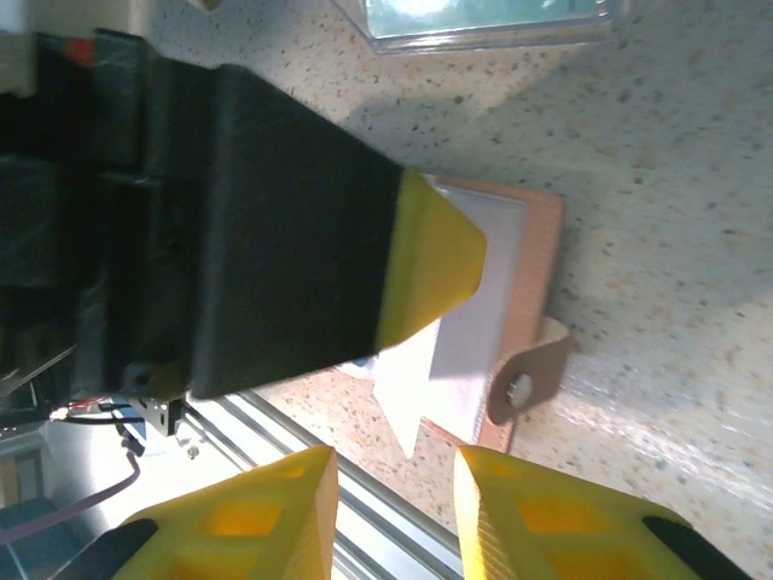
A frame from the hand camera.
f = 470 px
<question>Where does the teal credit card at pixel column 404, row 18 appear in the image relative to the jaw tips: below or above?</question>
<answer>above</answer>
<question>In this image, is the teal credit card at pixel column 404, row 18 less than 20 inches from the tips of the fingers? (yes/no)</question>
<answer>yes</answer>
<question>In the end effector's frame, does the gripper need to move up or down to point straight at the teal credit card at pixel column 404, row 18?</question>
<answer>up</answer>
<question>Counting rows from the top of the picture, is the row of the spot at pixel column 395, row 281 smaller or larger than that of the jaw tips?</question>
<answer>smaller</answer>
